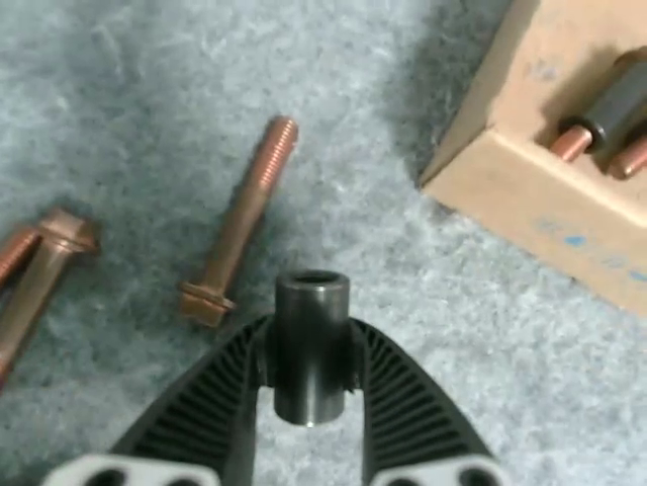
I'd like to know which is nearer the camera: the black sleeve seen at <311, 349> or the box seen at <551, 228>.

The black sleeve.

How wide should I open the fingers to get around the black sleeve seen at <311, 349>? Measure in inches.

Approx. 0.8 inches.

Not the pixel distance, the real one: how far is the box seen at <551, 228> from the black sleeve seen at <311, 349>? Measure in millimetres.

Approx. 83 millimetres.

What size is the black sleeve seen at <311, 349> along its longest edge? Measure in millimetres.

Approx. 38 millimetres.

